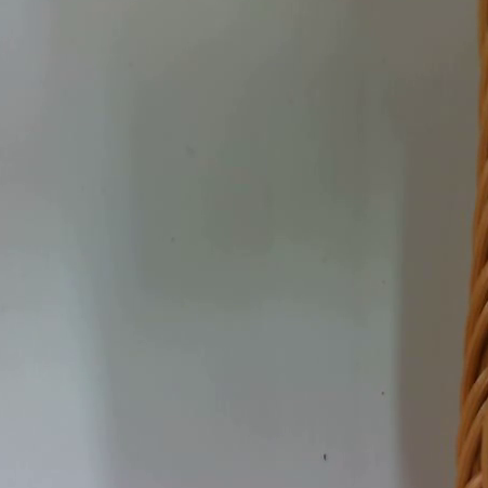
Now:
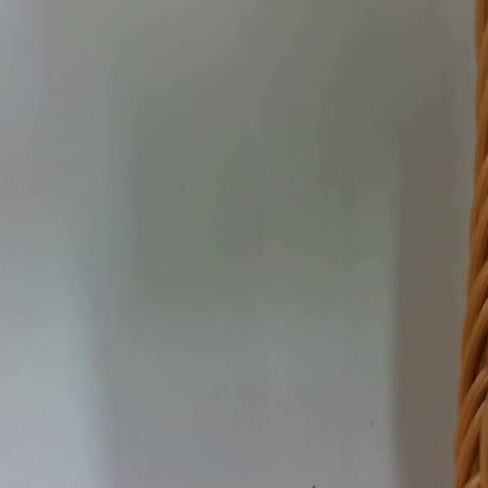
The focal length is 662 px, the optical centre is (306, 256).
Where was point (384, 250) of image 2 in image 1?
[397, 220]
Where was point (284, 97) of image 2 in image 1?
[296, 61]
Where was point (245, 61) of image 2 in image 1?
[256, 23]
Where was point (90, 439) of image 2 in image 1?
[101, 407]
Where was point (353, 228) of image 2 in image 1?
[365, 197]
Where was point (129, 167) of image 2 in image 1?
[138, 132]
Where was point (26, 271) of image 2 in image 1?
[35, 237]
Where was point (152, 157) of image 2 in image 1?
[161, 122]
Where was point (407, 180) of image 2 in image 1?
[421, 148]
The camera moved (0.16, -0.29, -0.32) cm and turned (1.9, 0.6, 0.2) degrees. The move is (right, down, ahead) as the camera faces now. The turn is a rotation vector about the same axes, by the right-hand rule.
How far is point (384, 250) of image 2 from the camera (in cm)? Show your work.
Same point in image 1: (397, 220)
Lens distortion: small
Without the rotation = (397, 220) rotated by (-1.9, -0.6, -0.2) degrees = (390, 242)
Disparity in y = 242 - 250 = -8 px, too small to triangulate
Depth by eye ≈ 22.8 cm
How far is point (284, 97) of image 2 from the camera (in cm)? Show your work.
Same point in image 1: (296, 61)
Lens distortion: small
Without the rotation = (296, 61) rotated by (-1.9, -0.6, -0.2) degrees = (289, 85)
Disparity in y = 85 - 97 = -12 px
Pixels from centre = 85 - 256 = -171 px
Depth = (focal length · move down - pixels from centre · move ahead) / disparity = (662 · (-0.29) - (-171) · (-0.32)) / (-12) = (-191.98 - 54.72) / (-12) = -246.7 / (-12) = 20.6 cm
